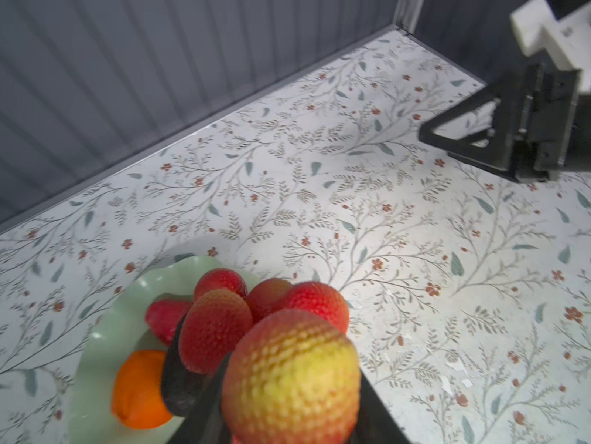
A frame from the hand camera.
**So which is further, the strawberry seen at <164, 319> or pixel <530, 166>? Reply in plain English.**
The more distant is the strawberry seen at <164, 319>.

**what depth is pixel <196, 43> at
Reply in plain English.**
It's about 42.1 centimetres away.

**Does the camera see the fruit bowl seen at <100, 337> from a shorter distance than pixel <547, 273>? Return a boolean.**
true

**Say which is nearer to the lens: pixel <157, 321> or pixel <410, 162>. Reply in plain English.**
It's pixel <157, 321>.

